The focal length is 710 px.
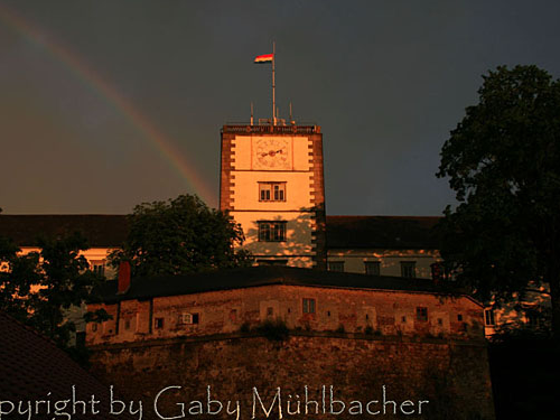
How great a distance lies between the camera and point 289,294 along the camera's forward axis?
107 feet

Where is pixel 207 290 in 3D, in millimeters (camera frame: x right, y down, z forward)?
(-3430, 3829, 33578)

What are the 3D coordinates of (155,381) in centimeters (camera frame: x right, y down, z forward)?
(-585, 803, 3312)

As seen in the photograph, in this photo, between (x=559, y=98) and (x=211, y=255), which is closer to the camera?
(x=559, y=98)

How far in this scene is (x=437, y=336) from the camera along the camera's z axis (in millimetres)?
34579

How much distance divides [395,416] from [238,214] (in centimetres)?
2216

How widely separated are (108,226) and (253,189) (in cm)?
1314

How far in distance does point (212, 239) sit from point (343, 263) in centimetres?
1138

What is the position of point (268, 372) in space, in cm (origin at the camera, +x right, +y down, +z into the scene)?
(-52, 723, 3145)

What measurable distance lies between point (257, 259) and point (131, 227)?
8.99 m

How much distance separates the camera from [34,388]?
45.7ft

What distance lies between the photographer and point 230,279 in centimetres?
3386

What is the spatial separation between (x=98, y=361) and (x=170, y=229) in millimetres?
12453

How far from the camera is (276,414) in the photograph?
30.7m

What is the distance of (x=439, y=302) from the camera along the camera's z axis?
3537cm

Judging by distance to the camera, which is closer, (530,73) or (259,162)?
(530,73)

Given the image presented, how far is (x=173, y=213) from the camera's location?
1829 inches

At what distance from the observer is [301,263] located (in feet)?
164

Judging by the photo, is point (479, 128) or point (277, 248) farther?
point (277, 248)

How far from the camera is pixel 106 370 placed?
112 ft

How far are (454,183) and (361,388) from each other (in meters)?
11.9
